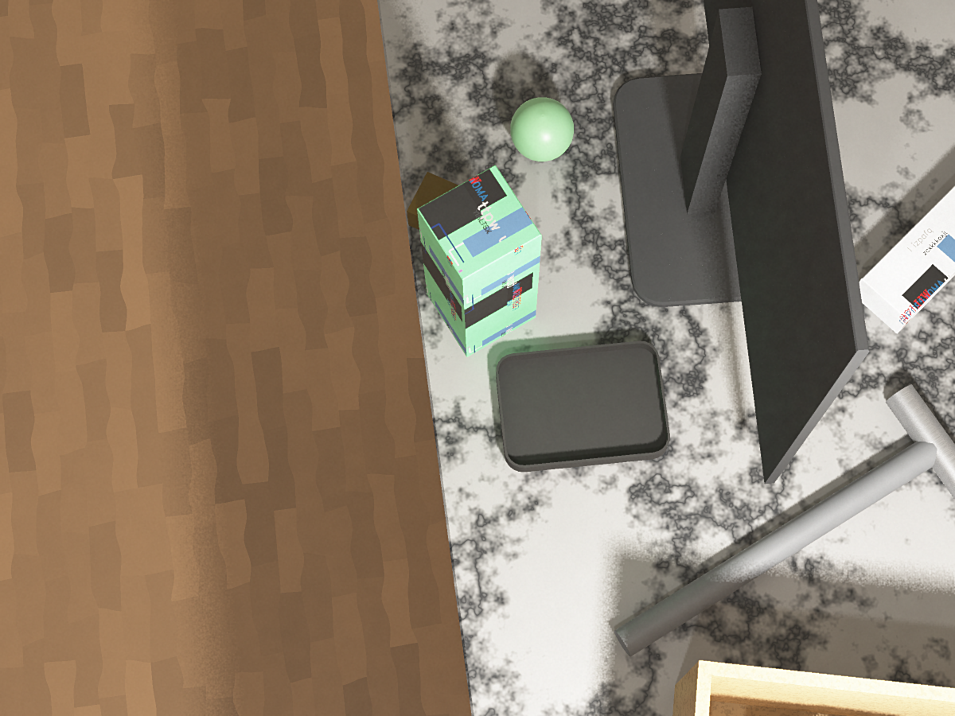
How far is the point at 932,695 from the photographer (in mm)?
1203

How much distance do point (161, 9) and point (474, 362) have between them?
3.965ft

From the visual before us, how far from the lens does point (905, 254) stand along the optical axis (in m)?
1.440

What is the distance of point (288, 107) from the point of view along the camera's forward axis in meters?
2.401

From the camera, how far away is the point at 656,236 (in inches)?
58.25

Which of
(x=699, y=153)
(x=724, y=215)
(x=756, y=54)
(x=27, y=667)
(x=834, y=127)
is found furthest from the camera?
(x=27, y=667)

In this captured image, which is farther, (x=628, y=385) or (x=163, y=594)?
(x=163, y=594)

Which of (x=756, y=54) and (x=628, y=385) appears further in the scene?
(x=628, y=385)

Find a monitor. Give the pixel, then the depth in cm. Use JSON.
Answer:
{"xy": [773, 204], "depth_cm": 122.7}

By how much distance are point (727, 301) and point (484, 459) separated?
0.256 metres

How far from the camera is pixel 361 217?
7.712 ft

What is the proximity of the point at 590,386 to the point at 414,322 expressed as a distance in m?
0.880

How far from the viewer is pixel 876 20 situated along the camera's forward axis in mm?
1551

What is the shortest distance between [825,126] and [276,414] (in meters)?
1.334

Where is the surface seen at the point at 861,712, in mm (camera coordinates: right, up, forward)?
(305, -281, 1328)

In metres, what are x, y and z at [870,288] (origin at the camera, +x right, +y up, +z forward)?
(0.337, 0.060, 1.435)

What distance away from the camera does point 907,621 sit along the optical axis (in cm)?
138.8

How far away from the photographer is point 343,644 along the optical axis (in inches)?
85.67

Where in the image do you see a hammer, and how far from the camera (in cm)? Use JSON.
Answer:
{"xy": [805, 524], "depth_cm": 138.7}
